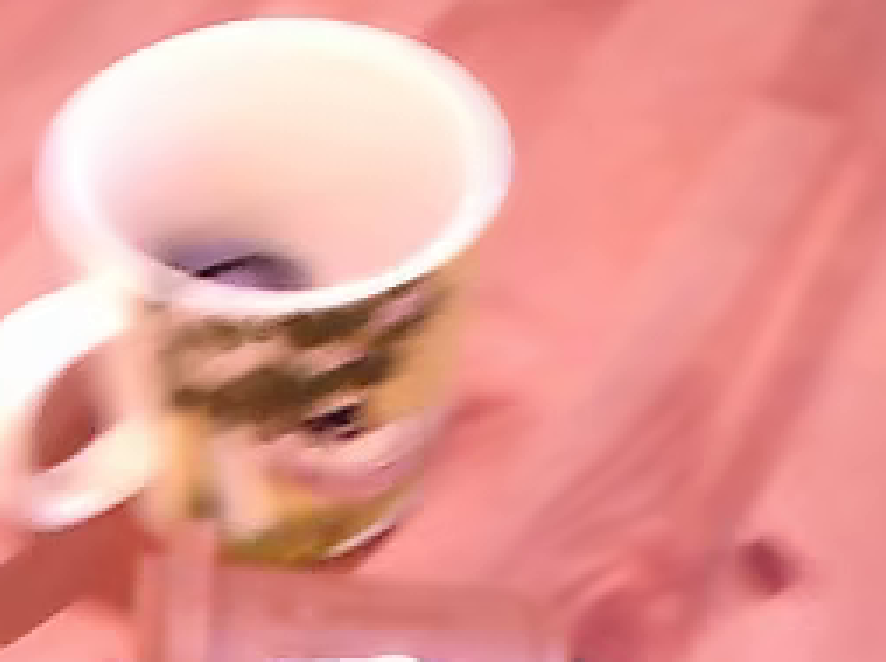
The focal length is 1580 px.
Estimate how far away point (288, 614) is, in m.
0.11
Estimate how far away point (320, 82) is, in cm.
32.3
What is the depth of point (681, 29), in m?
0.45
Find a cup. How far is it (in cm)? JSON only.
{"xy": [313, 155], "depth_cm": 33.3}
